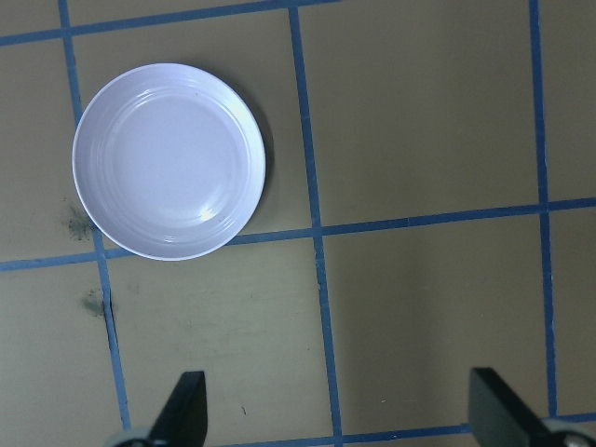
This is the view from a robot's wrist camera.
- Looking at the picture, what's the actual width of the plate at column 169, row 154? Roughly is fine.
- 20 cm.
